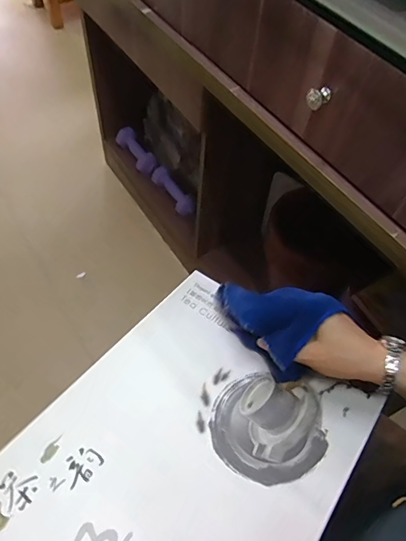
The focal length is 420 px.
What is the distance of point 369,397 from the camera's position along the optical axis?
0.444 meters

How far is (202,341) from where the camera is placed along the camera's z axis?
491 mm

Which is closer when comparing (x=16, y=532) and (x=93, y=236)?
(x=16, y=532)

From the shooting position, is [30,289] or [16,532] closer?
[16,532]

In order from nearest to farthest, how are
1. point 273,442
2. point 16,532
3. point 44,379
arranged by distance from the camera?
point 16,532 < point 273,442 < point 44,379

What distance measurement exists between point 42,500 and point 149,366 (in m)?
0.156

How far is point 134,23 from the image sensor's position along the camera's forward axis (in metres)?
0.760

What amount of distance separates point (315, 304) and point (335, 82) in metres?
0.246

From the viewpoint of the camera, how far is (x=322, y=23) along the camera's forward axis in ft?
1.431

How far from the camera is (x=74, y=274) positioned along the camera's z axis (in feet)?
4.186

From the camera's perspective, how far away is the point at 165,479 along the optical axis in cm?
38.5

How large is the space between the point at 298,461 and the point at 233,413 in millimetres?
76

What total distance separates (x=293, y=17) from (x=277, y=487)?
0.489 metres

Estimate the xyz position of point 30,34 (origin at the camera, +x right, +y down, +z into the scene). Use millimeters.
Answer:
(-814, -1114, 1971)

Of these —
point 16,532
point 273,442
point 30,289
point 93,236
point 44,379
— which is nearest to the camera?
point 16,532

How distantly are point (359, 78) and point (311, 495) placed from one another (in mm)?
408

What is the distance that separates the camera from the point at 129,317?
3.995 feet

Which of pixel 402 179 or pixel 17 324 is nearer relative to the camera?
pixel 402 179

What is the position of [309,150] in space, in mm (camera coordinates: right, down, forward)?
(137, -154, 538)

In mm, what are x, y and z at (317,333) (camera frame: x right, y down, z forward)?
(116, 64, 423)

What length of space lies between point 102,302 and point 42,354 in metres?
0.222

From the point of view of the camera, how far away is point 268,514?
1.201ft

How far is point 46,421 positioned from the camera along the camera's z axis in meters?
0.415
